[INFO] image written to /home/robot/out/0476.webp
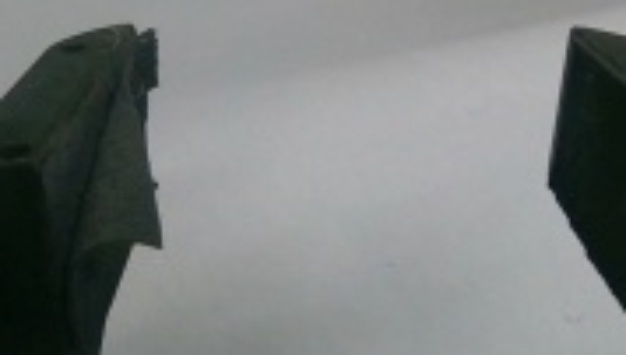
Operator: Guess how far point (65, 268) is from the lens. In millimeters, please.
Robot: 81 mm
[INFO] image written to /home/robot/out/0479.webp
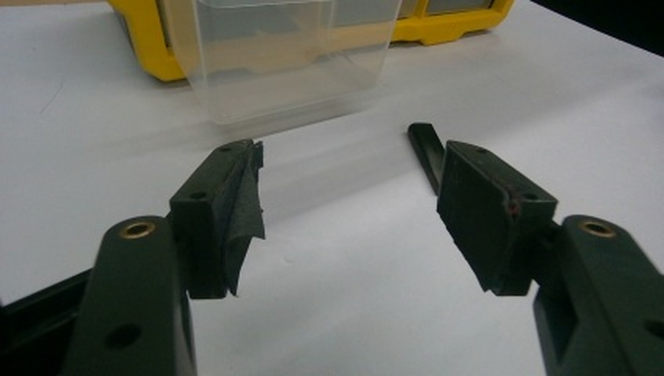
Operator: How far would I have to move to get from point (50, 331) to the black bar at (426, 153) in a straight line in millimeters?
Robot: 201 mm
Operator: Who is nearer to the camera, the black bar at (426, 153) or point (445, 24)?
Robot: the black bar at (426, 153)
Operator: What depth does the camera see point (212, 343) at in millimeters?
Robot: 131 mm
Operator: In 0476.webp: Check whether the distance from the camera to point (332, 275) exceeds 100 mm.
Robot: yep
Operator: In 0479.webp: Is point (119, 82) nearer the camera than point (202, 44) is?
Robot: nope
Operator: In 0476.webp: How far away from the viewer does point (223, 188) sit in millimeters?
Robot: 159 mm
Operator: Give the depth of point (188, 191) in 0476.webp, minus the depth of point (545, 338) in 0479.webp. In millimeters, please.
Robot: 88 mm
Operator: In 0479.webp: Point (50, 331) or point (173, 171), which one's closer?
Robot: point (50, 331)
